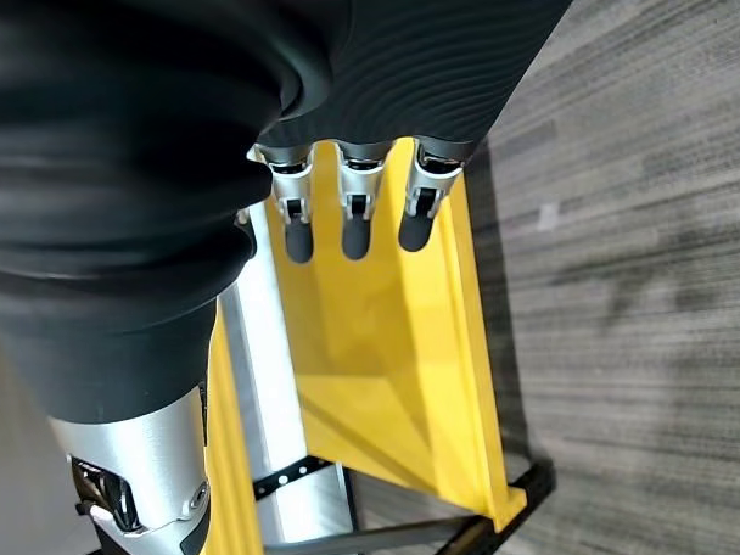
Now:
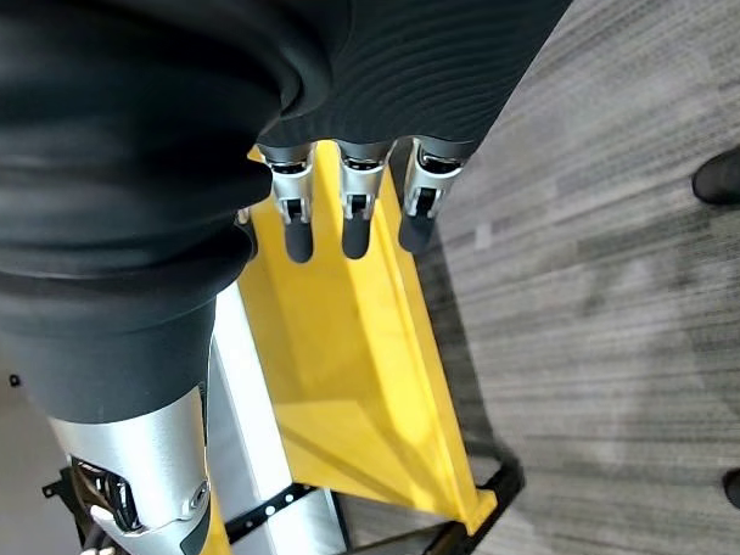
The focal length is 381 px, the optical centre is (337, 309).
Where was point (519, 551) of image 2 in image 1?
[538, 554]
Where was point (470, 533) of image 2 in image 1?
[497, 530]
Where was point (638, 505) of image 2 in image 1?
[681, 523]
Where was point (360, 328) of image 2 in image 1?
[401, 303]
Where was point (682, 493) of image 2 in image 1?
[733, 516]
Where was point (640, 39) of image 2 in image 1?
out of view
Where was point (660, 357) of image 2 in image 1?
[735, 367]
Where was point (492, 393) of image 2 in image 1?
[532, 388]
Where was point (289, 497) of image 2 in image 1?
[302, 469]
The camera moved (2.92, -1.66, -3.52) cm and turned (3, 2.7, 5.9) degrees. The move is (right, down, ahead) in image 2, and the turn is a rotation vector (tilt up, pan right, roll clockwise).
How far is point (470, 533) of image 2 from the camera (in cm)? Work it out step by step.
Match in image 1: (497, 530)
Lens distortion: small
With the camera's turn undone = (497, 530) rotated by (-3, -2.7, -5.9) degrees = (504, 535)
Shift in x = 504 - 470 = 34 px
Pixels from centre = 504 - 337 = 167 px
Depth = (focal length * move right - pixels from centre * move ahead) / shift = (381 * 2.92 - 167 * (-3.52)) / 34 = (1112.52 - (-587.84)) / 34 = 1700.36 / 34 = 50.0 cm
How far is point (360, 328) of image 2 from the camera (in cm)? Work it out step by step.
Match in image 1: (401, 303)
Lens distortion: small
With the camera's turn undone = (401, 303) rotated by (-3, -2.7, -5.9) degrees = (383, 317)
Shift in x = 383 - 360 = 23 px
Pixels from centre = 383 - 337 = 46 px
Depth = (focal length * move right - pixels from centre * move ahead) / shift = (381 * 2.92 - 46 * (-3.52)) / 23 = (1112.52 - (-161.92)) / 23 = 1274.44 / 23 = 55.4 cm
